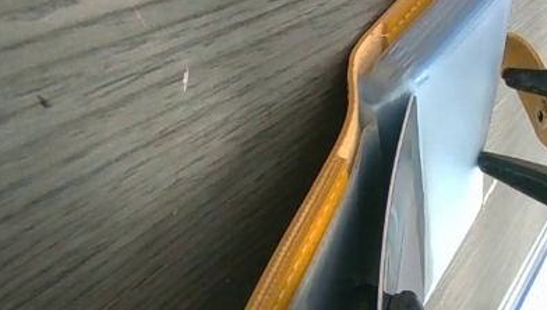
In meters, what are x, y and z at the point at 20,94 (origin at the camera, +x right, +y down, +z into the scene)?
(-0.027, -0.006, 0.074)

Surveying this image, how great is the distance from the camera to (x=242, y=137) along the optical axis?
0.110m

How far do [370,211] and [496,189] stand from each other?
0.197 metres

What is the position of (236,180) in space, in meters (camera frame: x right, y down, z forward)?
(-0.006, 0.005, 0.111)

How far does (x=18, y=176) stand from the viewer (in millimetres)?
76

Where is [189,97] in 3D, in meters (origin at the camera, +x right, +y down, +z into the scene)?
(-0.012, -0.008, 0.096)

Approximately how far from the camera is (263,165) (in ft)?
0.386

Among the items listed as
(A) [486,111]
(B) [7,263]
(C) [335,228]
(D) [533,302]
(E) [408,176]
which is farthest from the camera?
(D) [533,302]

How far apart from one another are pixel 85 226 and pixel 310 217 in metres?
0.039

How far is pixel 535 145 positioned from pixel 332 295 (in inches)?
11.55

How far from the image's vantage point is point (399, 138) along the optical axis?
0.426ft

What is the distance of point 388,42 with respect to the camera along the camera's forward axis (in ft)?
0.456

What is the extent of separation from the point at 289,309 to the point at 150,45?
1.84 inches

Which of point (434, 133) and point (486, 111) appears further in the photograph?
point (486, 111)

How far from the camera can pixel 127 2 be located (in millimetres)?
83

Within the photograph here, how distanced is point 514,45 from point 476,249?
138mm

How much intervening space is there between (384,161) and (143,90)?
0.197 ft

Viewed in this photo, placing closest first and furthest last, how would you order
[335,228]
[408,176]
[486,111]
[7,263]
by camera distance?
1. [7,263]
2. [335,228]
3. [408,176]
4. [486,111]

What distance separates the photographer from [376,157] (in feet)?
0.420

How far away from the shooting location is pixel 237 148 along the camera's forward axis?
0.109 metres

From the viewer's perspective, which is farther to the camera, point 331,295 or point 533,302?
point 533,302

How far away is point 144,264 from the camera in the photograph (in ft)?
0.320
